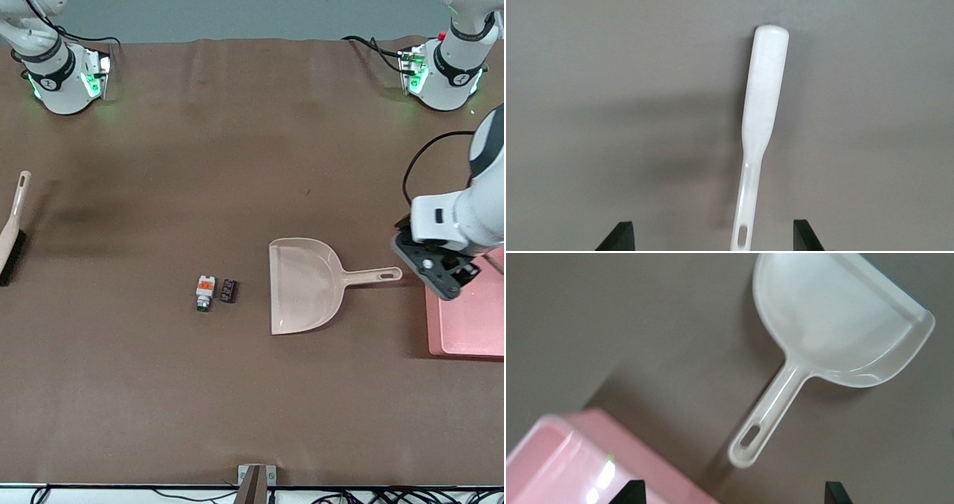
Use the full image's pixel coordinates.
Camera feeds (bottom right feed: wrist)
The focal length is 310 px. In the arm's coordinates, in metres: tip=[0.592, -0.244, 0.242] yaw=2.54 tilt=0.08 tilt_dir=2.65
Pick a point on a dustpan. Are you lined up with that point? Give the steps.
Dustpan: at (838, 322)
Spot straight below the gripper: (733, 415)
Gap right in the image ≈ 0.139 m
Gap up in the image ≈ 0.119 m
Image right, in the arm's axes = (cos(yaw), sin(yaw)) = (cos(2.54), sin(2.54)) = (-0.824, 0.566)
Image up, in the arm's axes = (-sin(yaw), cos(yaw)) = (-0.566, -0.824)
Move = gap right × image right + gap up × image up = 0.139 × (-0.824, 0.566) + 0.119 × (-0.566, -0.824) = (-0.182, -0.019) m
Target = tip + move = (0.592, -0.244) + (-0.182, -0.019) = (0.410, -0.263) m
Length of the move = √((-0.182)² + (-0.019)²) = 0.183 m
Lined up (within 0.02 m)? 0.183 ≥ 0.02, so no
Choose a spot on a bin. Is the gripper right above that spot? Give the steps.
Bin: at (558, 459)
Spot straight below the gripper: (733, 415)
Gap right in the image ≈ -0.221 m
Gap up in the image ≈ -0.050 m
Image right, in the arm's axes = (cos(yaw), sin(yaw)) = (cos(2.54), sin(2.54)) = (-0.824, 0.566)
Image up, in the arm's axes = (-sin(yaw), cos(yaw)) = (-0.566, -0.824)
Move = gap right × image right + gap up × image up = -0.221 × (-0.824, 0.566) + (-0.050) × (-0.566, -0.824) = (0.210, -0.084) m
Target = tip + move = (0.592, -0.244) + (0.210, -0.084) = (0.802, -0.328) m
Length of the move = √(0.210² + (-0.084)²) = 0.226 m
Lined up (within 0.02 m)? 0.226 ≥ 0.02, so no
